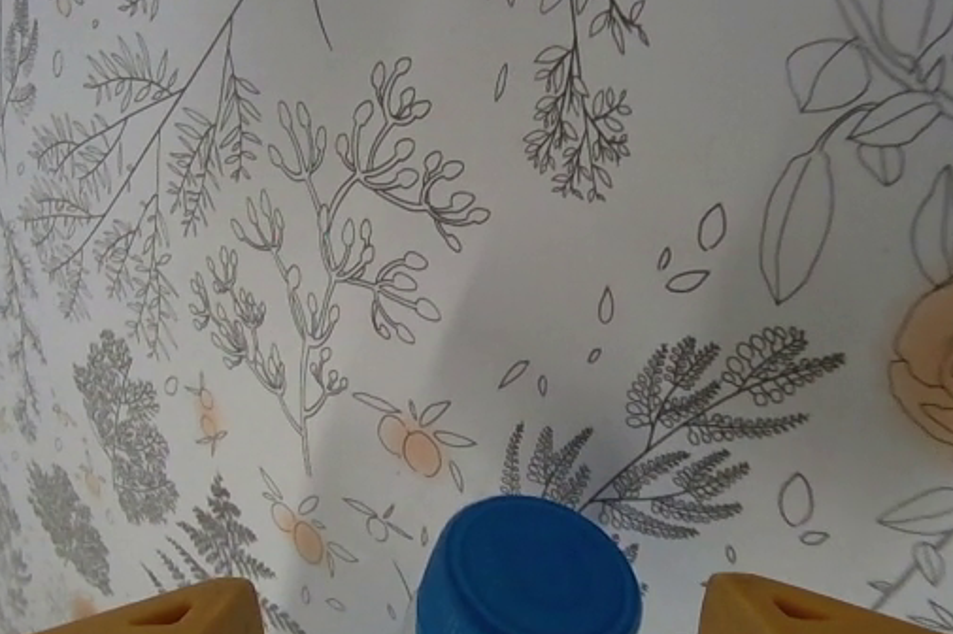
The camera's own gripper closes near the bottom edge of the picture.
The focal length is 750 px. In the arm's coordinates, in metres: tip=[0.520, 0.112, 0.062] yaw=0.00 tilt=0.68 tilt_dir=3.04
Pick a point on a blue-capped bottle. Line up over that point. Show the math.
Blue-capped bottle: at (527, 600)
Where the gripper would land: (546, 556)
Error right in the image ≈ 0.000 m
Error up in the image ≈ -0.005 m
Image right, in the arm's axes = (cos(yaw), sin(yaw)) = (cos(0.00), sin(0.00)) = (1.000, 0.000)
Image up, in the arm's axes = (-sin(yaw), cos(yaw)) = (0.000, 1.000)
Move = error right * image right + error up * image up = 0.000 * (1.000, 0.000) + (-0.005) * (0.000, 1.000) = (0.000, -0.005) m
Target = tip + move = (0.520, 0.112) + (0.000, -0.005) = (0.520, 0.107) m
Length of the move = sqrt(0.000^2 + (-0.005)^2) = 0.005 m
Already lined up (within 0.02 m)? 0.005 < 0.02, so yes
